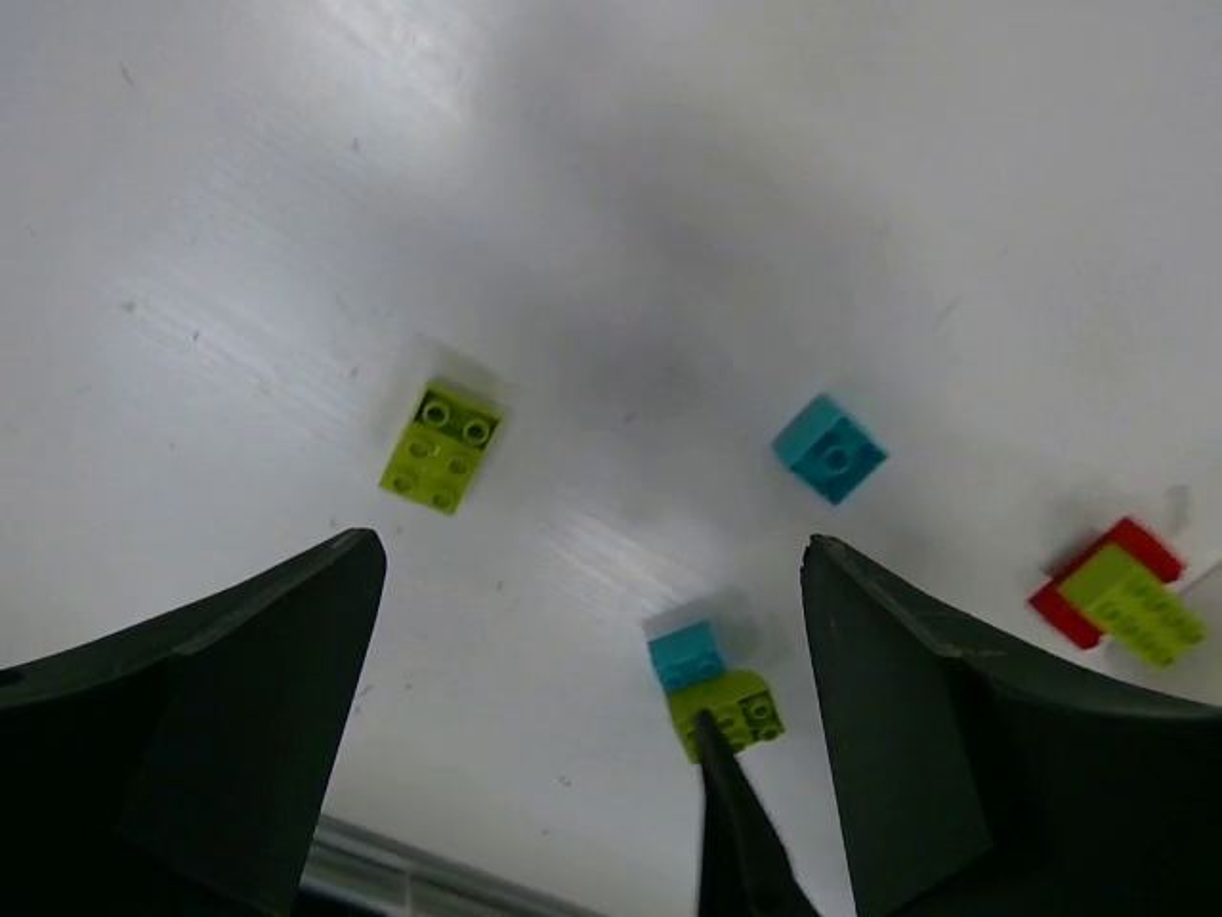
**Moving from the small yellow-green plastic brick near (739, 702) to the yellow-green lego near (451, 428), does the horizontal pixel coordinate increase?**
no

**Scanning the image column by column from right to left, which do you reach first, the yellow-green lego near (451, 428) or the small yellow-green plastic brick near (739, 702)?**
the small yellow-green plastic brick

